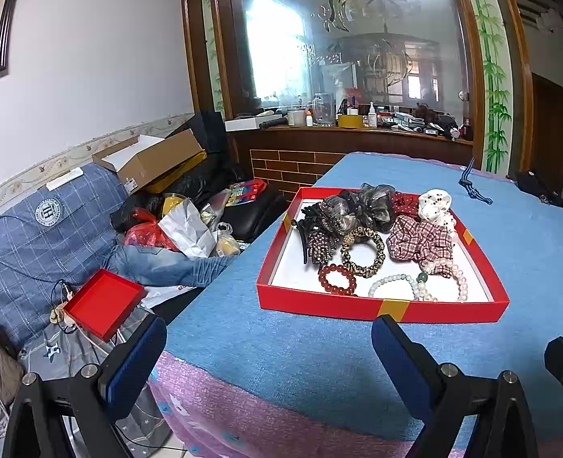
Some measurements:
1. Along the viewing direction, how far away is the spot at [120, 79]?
The camera is 41.0 in from the spot at [120, 79].
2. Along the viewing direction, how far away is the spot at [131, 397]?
The camera is 2.3 in from the spot at [131, 397].
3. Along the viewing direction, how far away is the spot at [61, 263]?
The camera is 28.0 in from the spot at [61, 263].
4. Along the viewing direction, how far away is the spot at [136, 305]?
The camera is 27.4 in from the spot at [136, 305].
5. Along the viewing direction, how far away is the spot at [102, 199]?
The camera is 35.7 in from the spot at [102, 199].
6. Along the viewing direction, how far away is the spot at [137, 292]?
The camera is 28.4 in from the spot at [137, 292].
